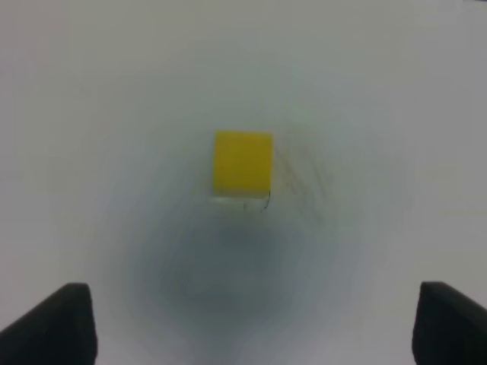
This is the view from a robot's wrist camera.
A gripper closing on the yellow cube at (242,163) needs an opening of about 4.0 cm.
Relative to the camera, the yellow cube at (242,163) sits at a depth of 31.9 cm.
